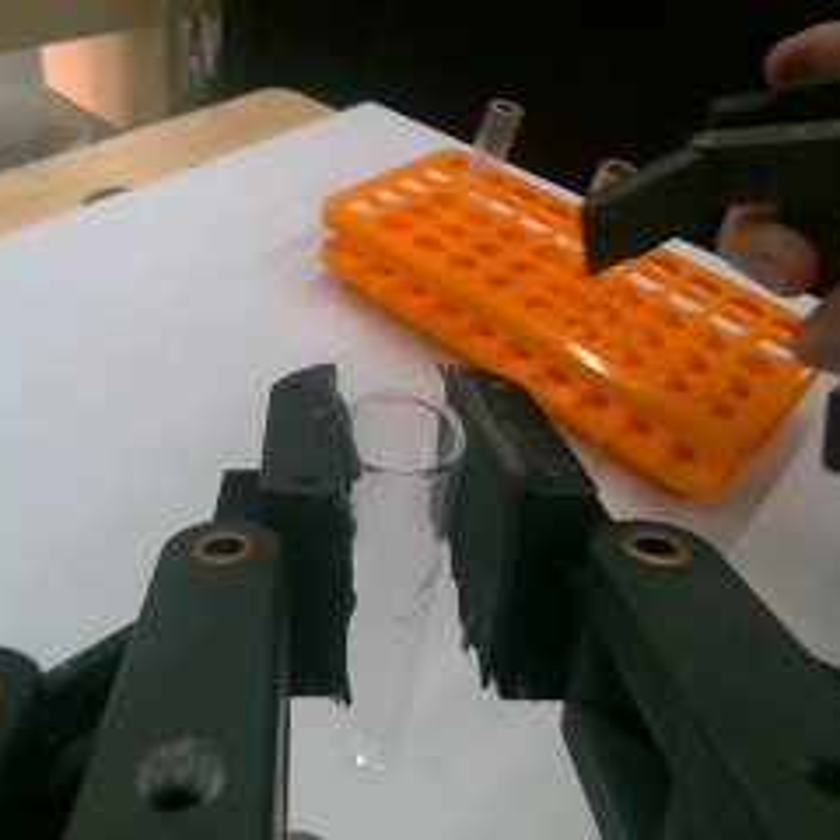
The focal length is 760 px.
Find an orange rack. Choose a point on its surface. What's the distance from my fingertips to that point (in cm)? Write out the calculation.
Where the fingertips would meet: at (384, 463), depth ≈ 11.2 cm
Orange rack: at (642, 344), depth ≈ 34.2 cm
Ahead = object depth - fingertip depth = 34.2 - 11.2 = 23.0 cm
Right of the fingertips ≈ 13.9 cm
Down from the fingertips ≈ -4.0 cm
Distance = sqrt(ahead^2 + right^2 + down^2) = sqrt(23.0^2 + 13.9^2 + (-4.0)^2) = 27.2 cm
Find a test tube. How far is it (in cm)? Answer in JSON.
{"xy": [404, 425], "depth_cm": 10.2}
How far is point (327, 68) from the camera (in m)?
1.385
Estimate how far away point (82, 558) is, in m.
0.284
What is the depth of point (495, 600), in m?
0.084
